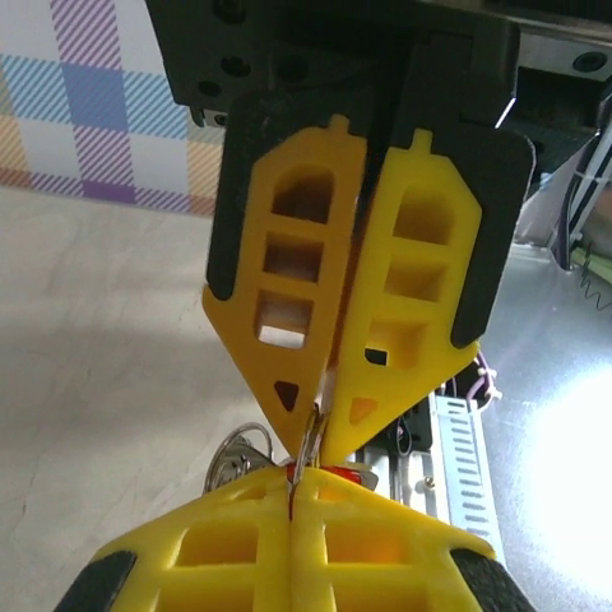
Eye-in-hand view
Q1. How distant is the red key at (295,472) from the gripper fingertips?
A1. 1.0cm.

